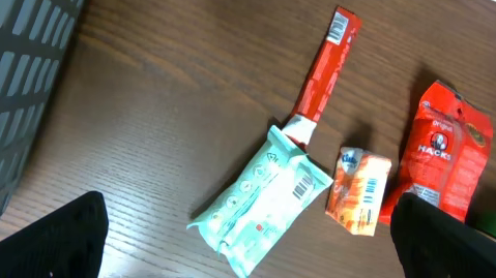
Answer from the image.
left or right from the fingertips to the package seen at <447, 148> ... right
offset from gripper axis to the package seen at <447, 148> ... 0.200 meters to the right, then 0.124 meters down
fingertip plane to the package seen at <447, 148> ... 0.203 meters
